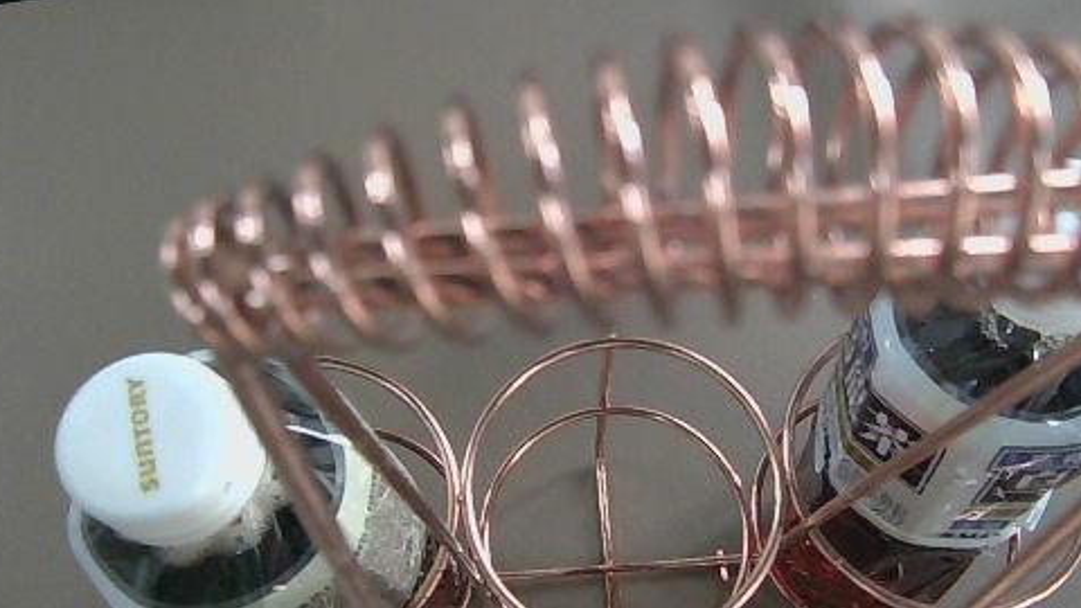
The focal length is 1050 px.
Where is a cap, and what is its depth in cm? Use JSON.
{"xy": [156, 446], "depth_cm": 17.8}
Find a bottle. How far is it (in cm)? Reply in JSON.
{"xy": [913, 372], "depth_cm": 23.4}
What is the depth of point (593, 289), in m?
0.075
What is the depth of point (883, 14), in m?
0.495
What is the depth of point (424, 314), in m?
0.076
